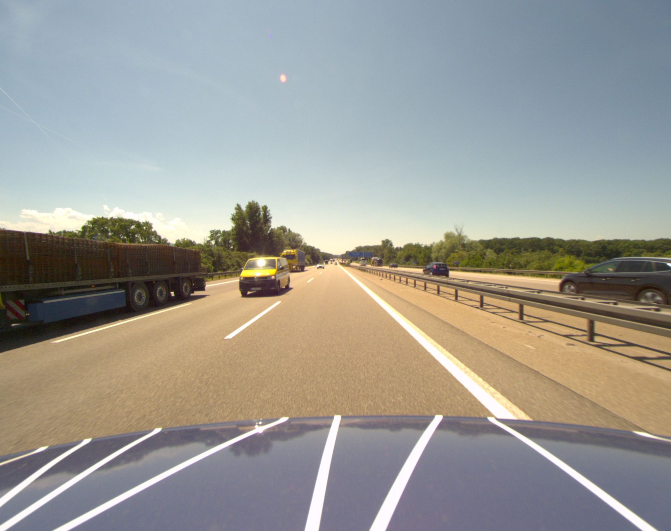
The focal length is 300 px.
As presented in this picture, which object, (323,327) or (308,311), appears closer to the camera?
(323,327)

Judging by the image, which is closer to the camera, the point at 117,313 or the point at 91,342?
the point at 91,342

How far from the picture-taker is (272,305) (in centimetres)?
1192

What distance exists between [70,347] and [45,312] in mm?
1578

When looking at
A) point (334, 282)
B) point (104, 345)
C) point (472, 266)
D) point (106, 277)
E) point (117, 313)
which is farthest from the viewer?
point (472, 266)

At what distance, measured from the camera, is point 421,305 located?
35.1 feet

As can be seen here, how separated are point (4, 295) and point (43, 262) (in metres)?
1.24

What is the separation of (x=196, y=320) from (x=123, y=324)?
2.05m

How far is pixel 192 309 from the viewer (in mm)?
11507

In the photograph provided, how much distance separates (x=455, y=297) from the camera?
12.9m

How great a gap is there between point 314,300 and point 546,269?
35.0 m

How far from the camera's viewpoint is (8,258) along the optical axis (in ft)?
21.5

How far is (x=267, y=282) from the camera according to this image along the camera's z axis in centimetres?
1429

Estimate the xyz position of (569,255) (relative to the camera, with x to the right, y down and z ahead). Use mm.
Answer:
(25964, -1134, 32801)

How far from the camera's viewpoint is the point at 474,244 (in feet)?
244

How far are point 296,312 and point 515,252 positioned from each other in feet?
150

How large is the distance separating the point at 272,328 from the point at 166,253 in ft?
25.0

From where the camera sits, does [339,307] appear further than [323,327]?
Yes

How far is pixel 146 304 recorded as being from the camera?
1104 centimetres

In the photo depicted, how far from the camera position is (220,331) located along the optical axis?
7.63 metres

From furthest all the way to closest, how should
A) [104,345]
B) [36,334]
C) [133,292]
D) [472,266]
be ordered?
[472,266]
[133,292]
[36,334]
[104,345]

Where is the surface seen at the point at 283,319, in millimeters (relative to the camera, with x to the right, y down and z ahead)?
(-1527, 1590, 8803)

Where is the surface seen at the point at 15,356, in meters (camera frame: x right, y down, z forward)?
(-6.32, 1.81, 5.98)
